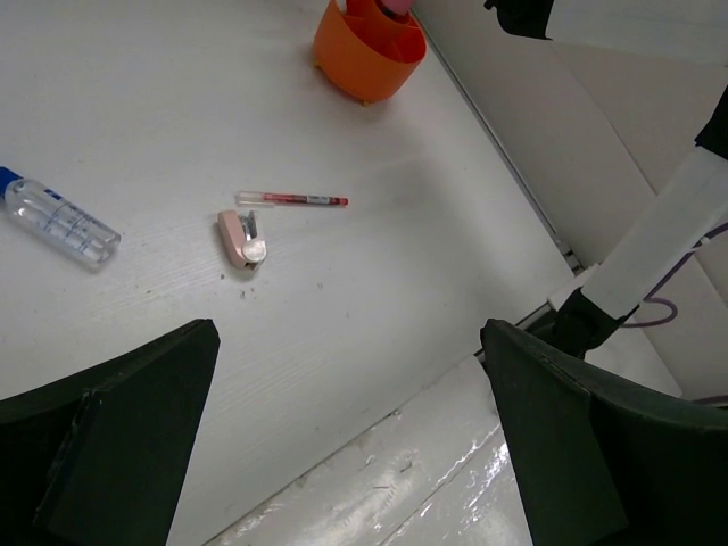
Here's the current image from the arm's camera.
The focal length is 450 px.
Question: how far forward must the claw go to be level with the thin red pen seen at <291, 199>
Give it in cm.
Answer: Approximately 32.1 centimetres.

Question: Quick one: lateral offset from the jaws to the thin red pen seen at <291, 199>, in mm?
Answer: Left by 81 millimetres.

